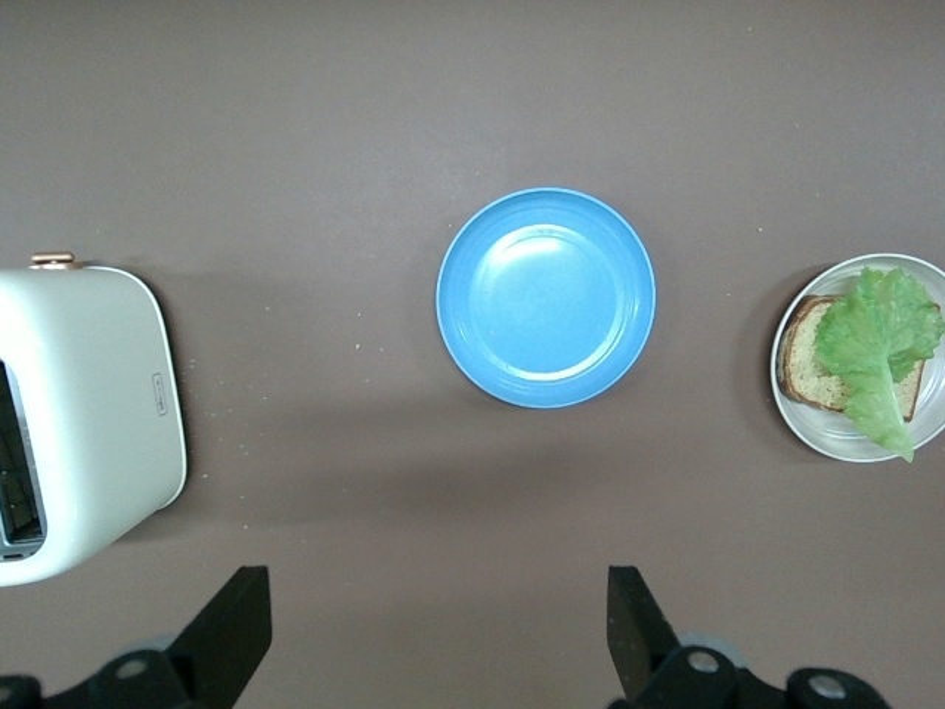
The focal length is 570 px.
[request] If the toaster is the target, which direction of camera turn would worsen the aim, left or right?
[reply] Right
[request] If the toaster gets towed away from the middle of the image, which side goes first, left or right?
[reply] Left
